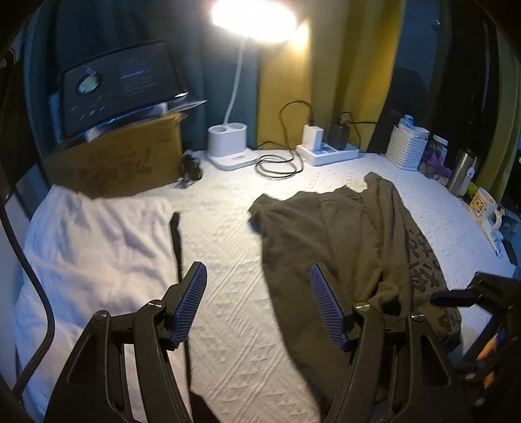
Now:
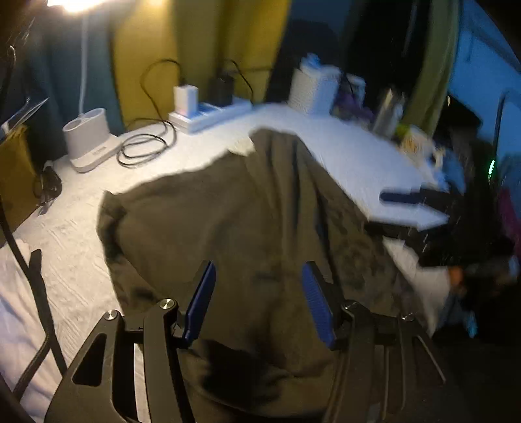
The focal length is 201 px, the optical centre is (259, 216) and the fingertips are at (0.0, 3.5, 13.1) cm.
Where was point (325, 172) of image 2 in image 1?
[409, 214]
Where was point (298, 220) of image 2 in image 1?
[392, 241]
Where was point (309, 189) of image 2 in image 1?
[400, 223]
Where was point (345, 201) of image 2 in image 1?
[421, 237]
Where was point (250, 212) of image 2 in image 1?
[362, 231]
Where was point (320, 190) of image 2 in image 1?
[406, 225]
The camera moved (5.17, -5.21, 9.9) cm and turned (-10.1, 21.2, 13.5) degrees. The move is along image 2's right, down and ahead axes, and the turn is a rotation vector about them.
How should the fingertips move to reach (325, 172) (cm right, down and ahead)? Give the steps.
Match in image 1: (409, 214)
Lens distortion: too large to triangulate
Depth by eye ~ 28.6 cm
Right of the camera ~ 10.0 cm
Down from the camera ~ -6.6 cm
Offset = (right, down, depth) - fingertips = (10.0, -6.6, 28.6) - (0.0, 3.5, 13.1) = (10.0, -10.1, 15.5) cm
Between the fingers? no
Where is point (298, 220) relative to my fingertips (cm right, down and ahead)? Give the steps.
Match in image 1: (392, 241)
Lens distortion: significant, but it mostly cancels in the depth
With the camera's turn undone = (392, 241) rotated by (10.1, -21.2, -13.5) degrees = (302, 185)
Disparity in y = 185 - 220 = -35 px
Pixels from centre = 185 - 216 = -31 px
Depth = (focal length * move down - pixels from centre * move ahead) / disparity = (201 * (-5.21) - (-31) * 9.9) / (-35) = (-1047.21 - (-306.9)) / (-35) = -740.31 / (-35) = 21.2 cm
Right of the camera = (x - centre x) * depth / focal length = (298 - 259) * 21.2 / 201 = 4.1 cm
Down from the camera = (y - centre y) * depth / focal length = (220 - 216) * 21.2 / 201 = 0.4 cm
Offset = (right, down, depth) - fingertips = (4.1, 0.4, 21.2) - (0.0, 3.5, 13.1) = (4.1, -3.1, 8.1) cm
Between the fingers? no
